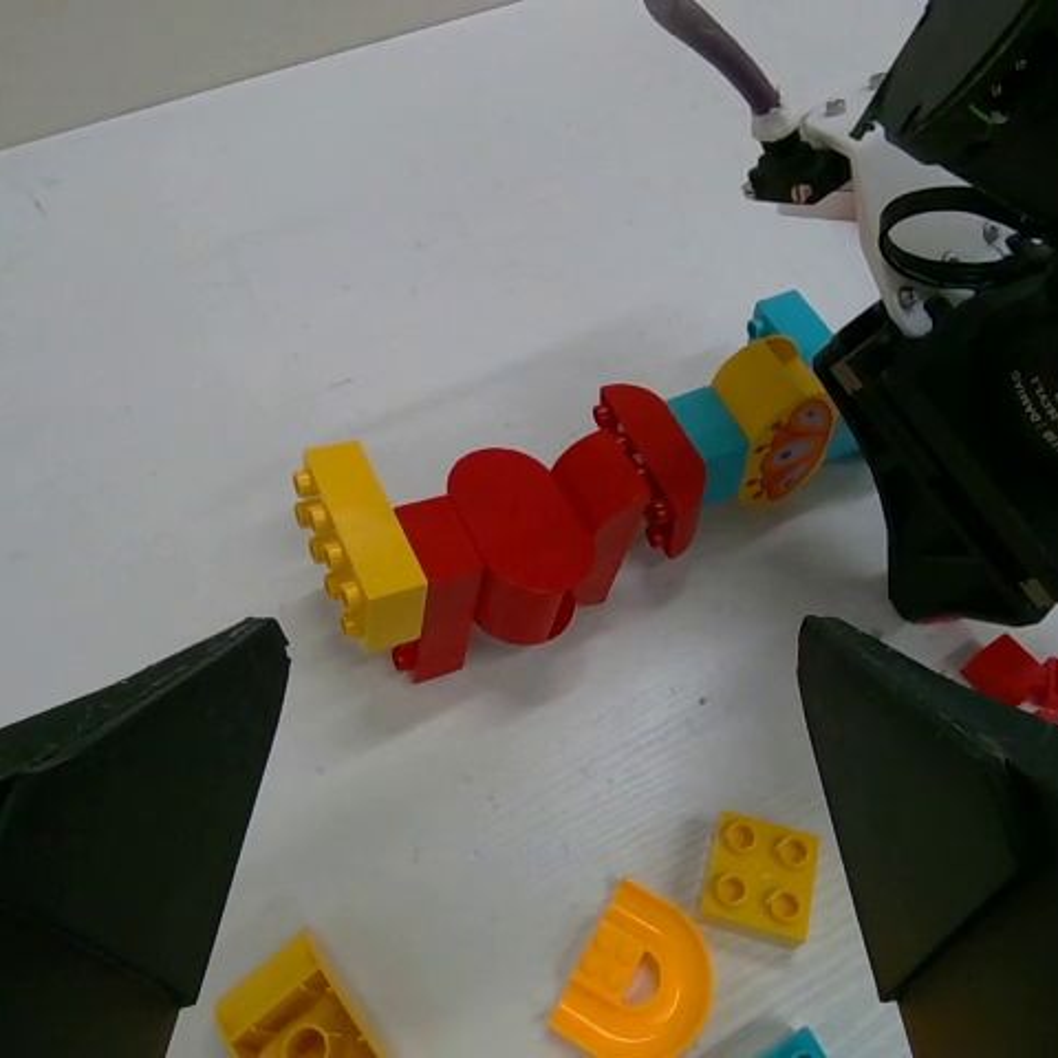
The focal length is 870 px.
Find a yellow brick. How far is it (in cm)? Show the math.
Pixel: (761, 882)
Edge pixels: (748, 934), (776, 825)
Apparent span = √((776 - 748)² + (934 - 825)²) = 113 px
True span ≈ 3.3 cm
Distance = focal length × true span / apparent span = 870 × 3.3 / 113 = 25.4 cm
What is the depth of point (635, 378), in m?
0.39
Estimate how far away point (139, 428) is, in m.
0.38
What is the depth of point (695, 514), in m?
0.31
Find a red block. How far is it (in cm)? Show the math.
Pixel: (602, 486)
Edge pixels: (592, 435), (617, 572)
Apparent span = √((617 - 592)² + (572 - 435)²) = 139 px
True span ≈ 5.0 cm
Distance = focal length × true span / apparent span = 870 × 5.0 / 139 = 31.3 cm
